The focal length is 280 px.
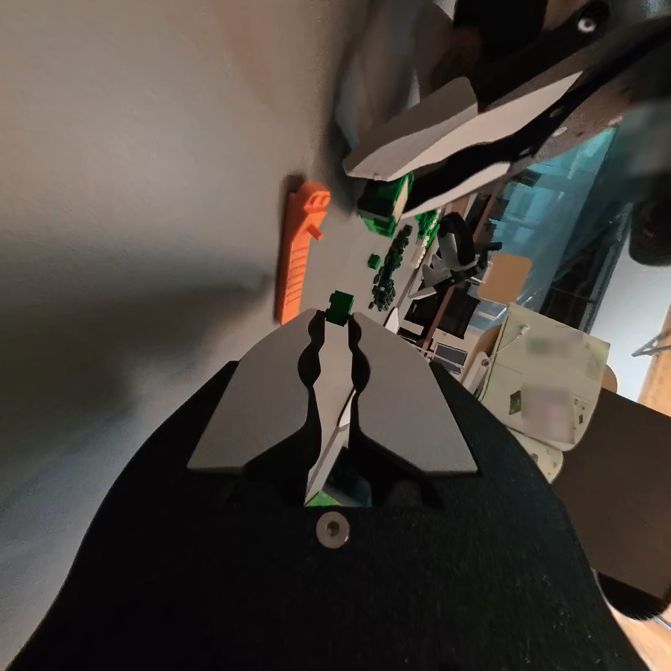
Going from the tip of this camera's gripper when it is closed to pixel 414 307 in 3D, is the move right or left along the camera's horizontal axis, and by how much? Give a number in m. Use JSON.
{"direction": "right", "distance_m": 0.721}

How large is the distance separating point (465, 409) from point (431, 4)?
16.3 cm

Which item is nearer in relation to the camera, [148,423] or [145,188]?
[145,188]

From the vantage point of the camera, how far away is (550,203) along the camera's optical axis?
4.12 meters

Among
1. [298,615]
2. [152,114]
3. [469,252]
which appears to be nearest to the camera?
[298,615]

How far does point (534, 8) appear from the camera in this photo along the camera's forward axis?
101mm

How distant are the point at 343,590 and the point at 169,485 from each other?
0.04 meters

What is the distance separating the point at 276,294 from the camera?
14.4 centimetres

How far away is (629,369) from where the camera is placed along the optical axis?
328.7 centimetres

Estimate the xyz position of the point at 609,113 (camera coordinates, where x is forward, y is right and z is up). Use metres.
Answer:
(0.137, 0.133, 0.108)

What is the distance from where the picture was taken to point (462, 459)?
0.07 meters

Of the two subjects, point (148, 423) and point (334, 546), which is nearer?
point (334, 546)

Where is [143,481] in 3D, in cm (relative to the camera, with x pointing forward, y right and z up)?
(6.0, -4.1, -3.1)

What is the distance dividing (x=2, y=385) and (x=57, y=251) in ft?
0.10

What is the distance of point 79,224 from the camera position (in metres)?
0.06

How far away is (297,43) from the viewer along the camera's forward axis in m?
0.09

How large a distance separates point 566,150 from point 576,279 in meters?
4.78

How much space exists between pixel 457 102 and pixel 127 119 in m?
0.11

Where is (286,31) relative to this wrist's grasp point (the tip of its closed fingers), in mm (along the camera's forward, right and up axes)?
(-56, -15, 84)

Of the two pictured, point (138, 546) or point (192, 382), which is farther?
point (192, 382)

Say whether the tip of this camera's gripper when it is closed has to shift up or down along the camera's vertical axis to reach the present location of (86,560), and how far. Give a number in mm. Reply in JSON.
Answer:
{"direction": "down", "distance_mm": 48}

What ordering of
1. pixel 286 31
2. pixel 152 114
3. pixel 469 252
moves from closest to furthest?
1. pixel 152 114
2. pixel 286 31
3. pixel 469 252

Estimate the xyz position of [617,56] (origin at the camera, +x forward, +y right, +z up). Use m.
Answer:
(0.104, 0.104, 0.103)

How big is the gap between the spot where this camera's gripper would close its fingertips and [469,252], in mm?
481

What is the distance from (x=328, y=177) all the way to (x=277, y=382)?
11.0 centimetres

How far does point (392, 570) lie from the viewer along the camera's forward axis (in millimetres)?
45

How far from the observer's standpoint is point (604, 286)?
3612 mm
